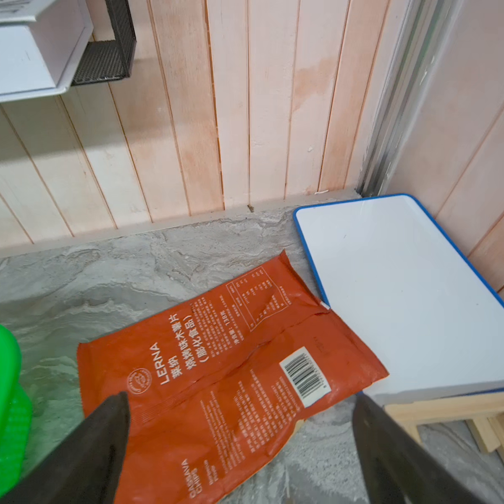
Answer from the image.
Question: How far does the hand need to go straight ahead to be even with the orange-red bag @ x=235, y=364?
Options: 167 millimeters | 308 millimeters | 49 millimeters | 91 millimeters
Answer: 167 millimeters

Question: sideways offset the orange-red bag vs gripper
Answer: left 8 millimeters

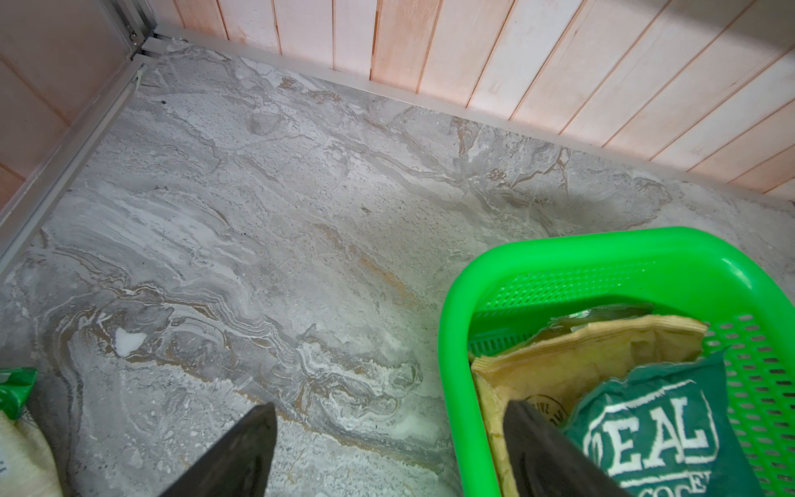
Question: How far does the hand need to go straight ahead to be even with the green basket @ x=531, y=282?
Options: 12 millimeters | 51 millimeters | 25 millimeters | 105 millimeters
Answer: 105 millimeters

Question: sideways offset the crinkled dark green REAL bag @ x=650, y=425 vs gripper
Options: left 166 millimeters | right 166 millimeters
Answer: right 166 millimeters

